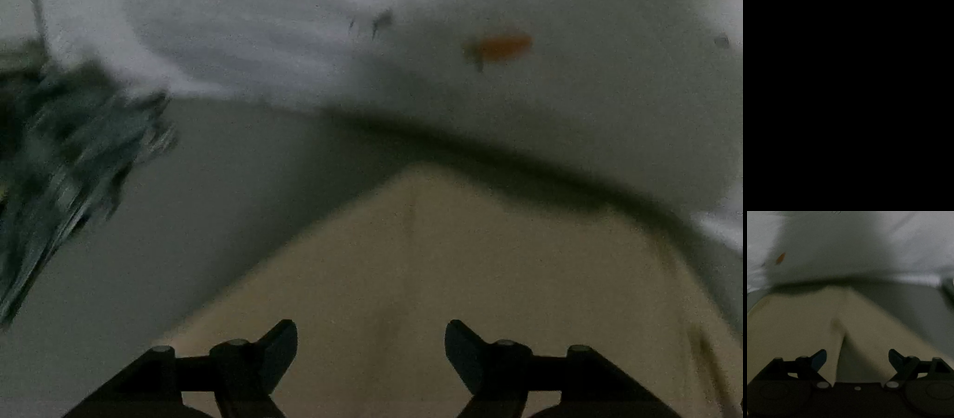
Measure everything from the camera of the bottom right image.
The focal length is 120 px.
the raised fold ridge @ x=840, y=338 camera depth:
23.9cm
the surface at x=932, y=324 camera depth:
24.0cm
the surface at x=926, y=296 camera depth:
33.4cm
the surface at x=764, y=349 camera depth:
23.1cm
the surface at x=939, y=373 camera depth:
5.1cm
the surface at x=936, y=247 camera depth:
25.7cm
